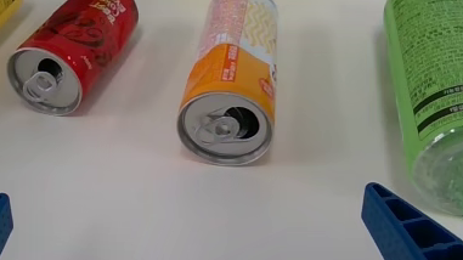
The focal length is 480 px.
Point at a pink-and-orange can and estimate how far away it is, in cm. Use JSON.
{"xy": [232, 73], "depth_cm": 25.6}
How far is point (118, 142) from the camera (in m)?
0.292
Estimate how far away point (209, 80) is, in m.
0.256
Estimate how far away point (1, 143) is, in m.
0.297
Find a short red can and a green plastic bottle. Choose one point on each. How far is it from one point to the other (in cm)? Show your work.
Short red can: at (73, 41), depth ≈ 30.3 cm
Green plastic bottle: at (446, 80), depth ≈ 22.8 cm
Gap across the image ≈ 19.8 cm
Depth gap = 30.3 − 22.8 = 7.5 cm
Total distance = √(gap across the image² + depth gap²) = √(19.8² + 7.5²) = 21.2 cm
